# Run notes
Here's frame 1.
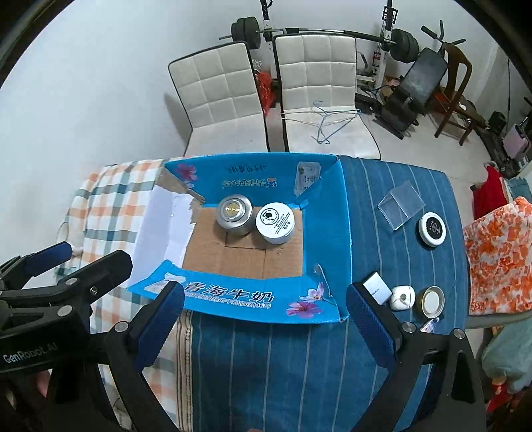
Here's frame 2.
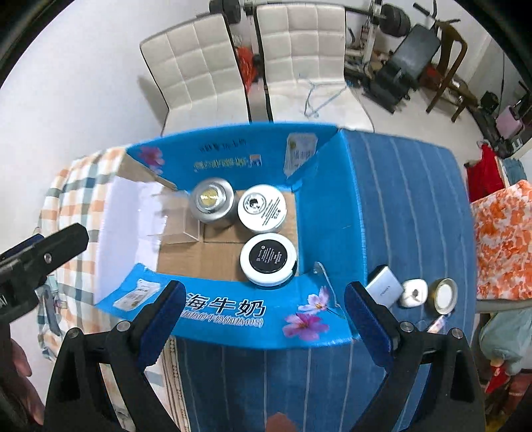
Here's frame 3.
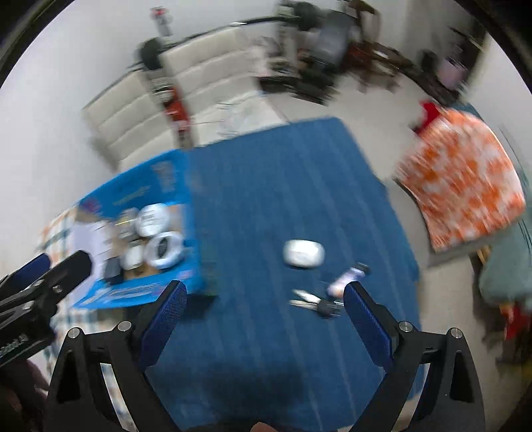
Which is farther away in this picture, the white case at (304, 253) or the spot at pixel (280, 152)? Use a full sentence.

Of the two, the white case at (304, 253) and the spot at pixel (280, 152), the farther is the spot at pixel (280, 152).

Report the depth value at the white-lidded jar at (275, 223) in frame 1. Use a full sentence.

From the look of it, the white-lidded jar at (275, 223) in frame 1 is 14.1 in from the camera.

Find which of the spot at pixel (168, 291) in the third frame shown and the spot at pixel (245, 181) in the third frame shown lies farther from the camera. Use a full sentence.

Of the spot at pixel (168, 291) in the third frame shown and the spot at pixel (245, 181) in the third frame shown, the more remote from the camera is the spot at pixel (245, 181) in the third frame shown.

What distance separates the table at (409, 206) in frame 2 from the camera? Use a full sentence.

Along the camera's viewing axis, the table at (409, 206) in frame 2 is 12.1 in out.

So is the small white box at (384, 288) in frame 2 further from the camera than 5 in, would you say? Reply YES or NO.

YES.

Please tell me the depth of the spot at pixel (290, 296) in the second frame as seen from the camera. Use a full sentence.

The estimated depth of the spot at pixel (290, 296) in the second frame from the camera is 10.1 in.

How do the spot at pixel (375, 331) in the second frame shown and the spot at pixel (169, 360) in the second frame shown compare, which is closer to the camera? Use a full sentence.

Between the spot at pixel (375, 331) in the second frame shown and the spot at pixel (169, 360) in the second frame shown, the one that comes first in depth is the spot at pixel (375, 331) in the second frame shown.

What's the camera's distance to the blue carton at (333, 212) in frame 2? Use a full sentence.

In camera coordinates, the blue carton at (333, 212) in frame 2 has a depth of 9.5 in.

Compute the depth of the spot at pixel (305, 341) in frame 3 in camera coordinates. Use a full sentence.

From where the picture was taken, the spot at pixel (305, 341) in frame 3 is about 12.4 in away.

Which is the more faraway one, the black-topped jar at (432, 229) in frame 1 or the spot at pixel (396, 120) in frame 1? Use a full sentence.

Seen from the camera, of the black-topped jar at (432, 229) in frame 1 and the spot at pixel (396, 120) in frame 1 the further one is the spot at pixel (396, 120) in frame 1.

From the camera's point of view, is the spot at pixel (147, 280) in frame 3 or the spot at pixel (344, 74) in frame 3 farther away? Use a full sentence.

Of the spot at pixel (344, 74) in frame 3 and the spot at pixel (147, 280) in frame 3, the one with the larger depth is the spot at pixel (344, 74) in frame 3.

